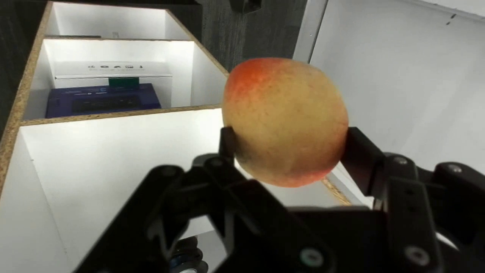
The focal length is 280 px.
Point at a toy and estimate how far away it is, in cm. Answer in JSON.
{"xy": [285, 121], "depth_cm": 14.5}
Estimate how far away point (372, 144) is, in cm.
14.5
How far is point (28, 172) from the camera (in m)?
0.28
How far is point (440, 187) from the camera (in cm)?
11.4
